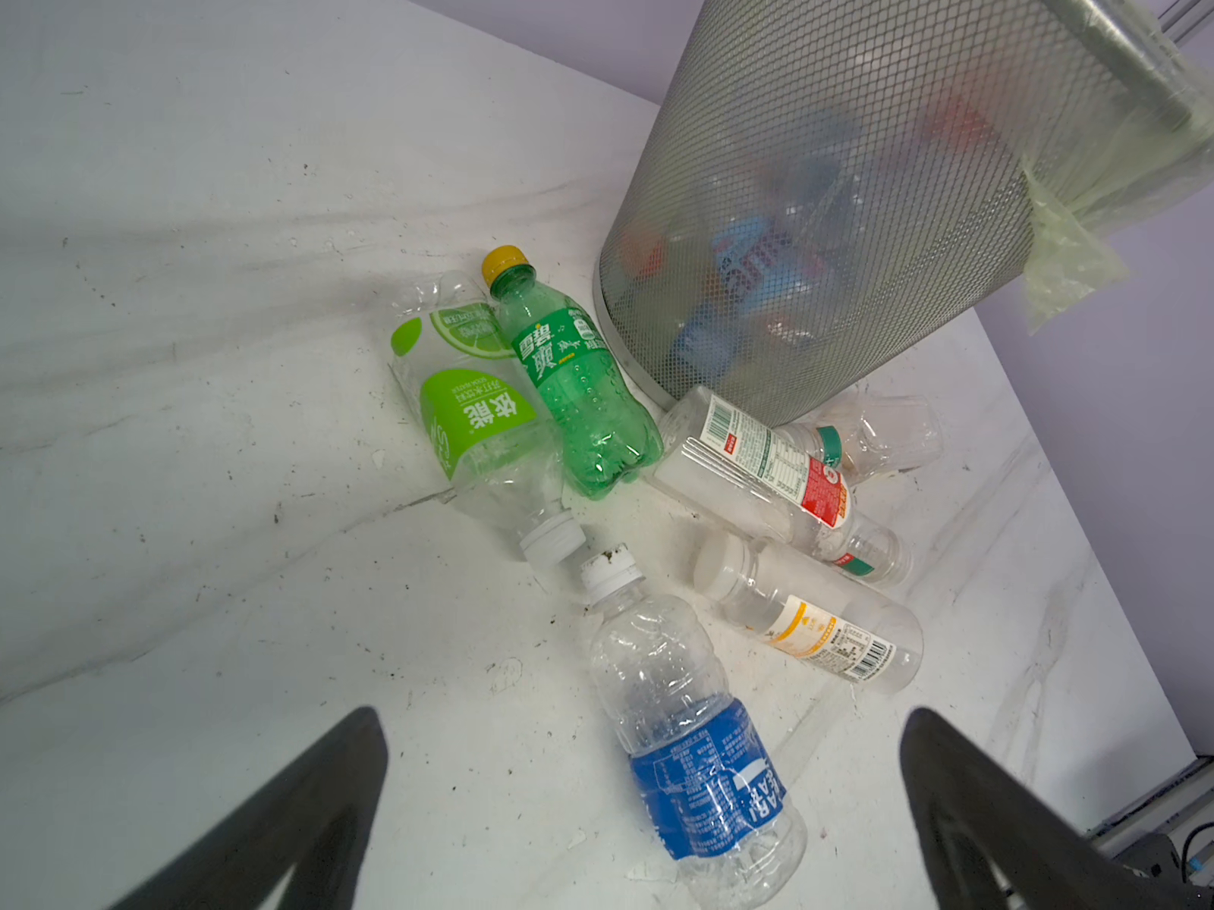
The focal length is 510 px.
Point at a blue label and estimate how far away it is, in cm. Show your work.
Location: (709, 785)
Edge pixels: (653, 820), (766, 755)
Apparent span = sqrt((766 - 653)^2 + (820 - 755)^2) = 130 px
Physical span: about 6.1 cm
Depth = focal length * physical span / apparent span = 510 * 6.1 / 130 = 23.9 cm
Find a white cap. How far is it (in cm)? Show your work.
Location: (558, 538)
Edge pixels: (526, 559), (577, 523)
Apparent span = sqrt((577 - 526)^2 + (559 - 523)^2) = 62 px
Physical span: about 3.1 cm
Depth = focal length * physical span / apparent span = 510 * 3.1 / 62 = 25.5 cm
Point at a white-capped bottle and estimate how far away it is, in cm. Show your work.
Location: (816, 614)
Edge pixels: (699, 555), (918, 666)
Apparent span = sqrt((918 - 699)^2 + (666 - 555)^2) = 246 px
Physical span: about 15.3 cm
Depth = focal length * physical span / apparent span = 510 * 15.3 / 246 = 31.7 cm
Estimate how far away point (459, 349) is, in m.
0.27
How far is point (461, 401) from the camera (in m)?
0.26
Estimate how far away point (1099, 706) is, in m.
0.49
